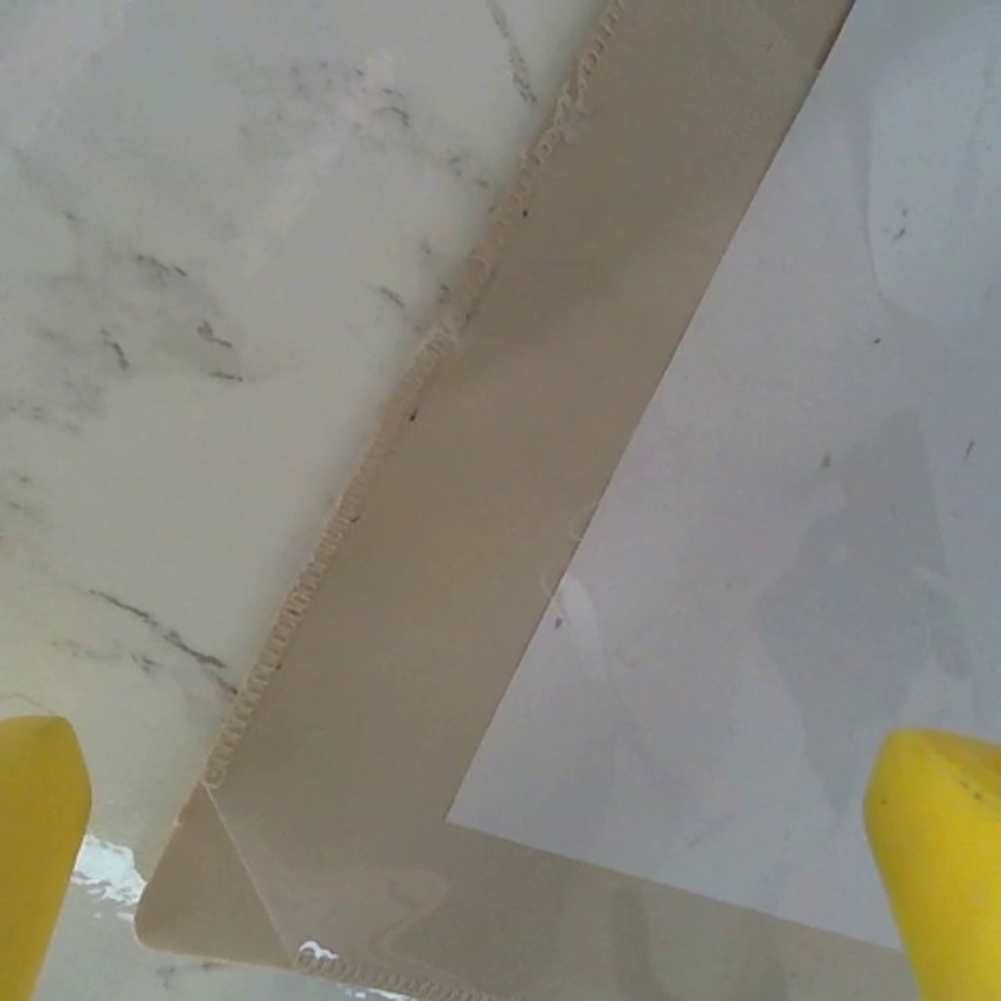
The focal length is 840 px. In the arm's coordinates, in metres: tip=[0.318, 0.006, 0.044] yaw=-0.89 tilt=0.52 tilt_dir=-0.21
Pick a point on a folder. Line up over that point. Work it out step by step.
Folder: at (431, 597)
Where the gripper would land: (389, 663)
Gap right in the picture ≈ 0.007 m
Gap up in the picture ≈ 0.010 m
Picture right, in the arm's axes = (cos(yaw), sin(yaw)) = (cos(-0.89), sin(-0.89)) = (0.629, -0.777)
Picture up, in the arm's axes = (-sin(yaw), cos(yaw)) = (0.777, 0.629)
Move = gap right * picture right + gap up * picture up = 0.007 * (0.629, -0.777) + 0.010 * (0.777, 0.629) = (0.012, 0.001) m
Target = tip + move = (0.318, 0.006) + (0.012, 0.001) = (0.330, 0.007) m
Length of the move = sqrt(0.012^2 + 0.001^2) = 0.012 m
Already lined up (within 0.02 m)? 0.012 < 0.02, so yes
